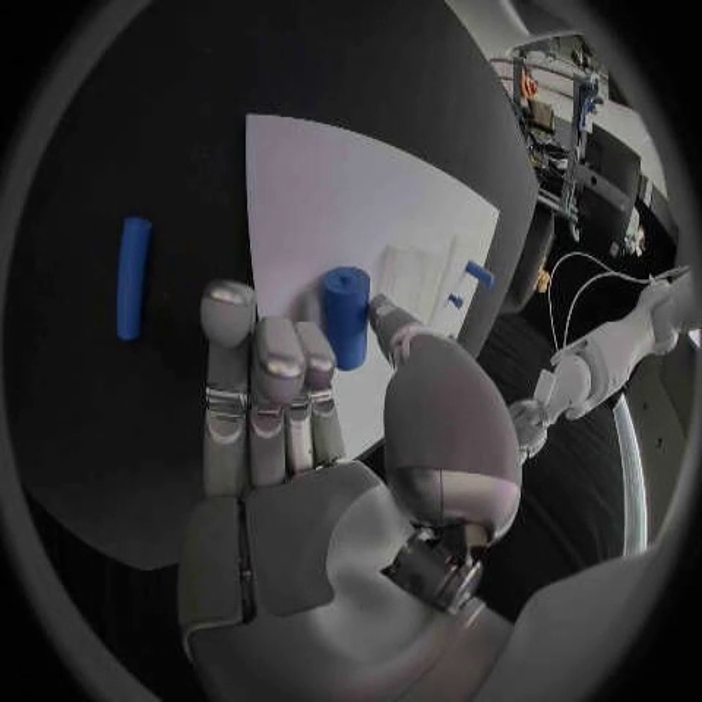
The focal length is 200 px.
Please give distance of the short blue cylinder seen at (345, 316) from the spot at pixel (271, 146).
4 in
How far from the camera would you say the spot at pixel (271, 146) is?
3 in
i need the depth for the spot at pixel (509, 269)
18 in
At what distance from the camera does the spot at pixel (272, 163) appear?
3 in
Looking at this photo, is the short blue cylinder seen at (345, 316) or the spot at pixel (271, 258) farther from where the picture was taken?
The short blue cylinder seen at (345, 316)
